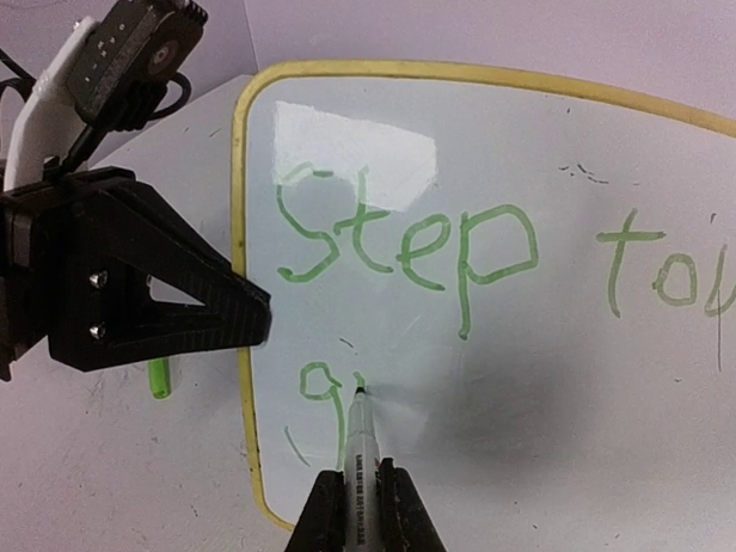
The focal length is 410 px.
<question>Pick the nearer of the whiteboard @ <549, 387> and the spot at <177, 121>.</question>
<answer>whiteboard @ <549, 387></answer>
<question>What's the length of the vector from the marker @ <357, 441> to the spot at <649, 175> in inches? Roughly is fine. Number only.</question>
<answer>5</answer>
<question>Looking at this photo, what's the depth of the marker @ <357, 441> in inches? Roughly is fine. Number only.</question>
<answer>4</answer>
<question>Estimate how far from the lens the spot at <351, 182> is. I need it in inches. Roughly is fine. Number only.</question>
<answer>5</answer>
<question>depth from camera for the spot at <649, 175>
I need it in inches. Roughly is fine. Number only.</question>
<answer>4</answer>
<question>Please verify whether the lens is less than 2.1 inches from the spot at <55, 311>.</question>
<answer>No</answer>
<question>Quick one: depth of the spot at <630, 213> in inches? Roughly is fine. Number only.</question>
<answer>4</answer>
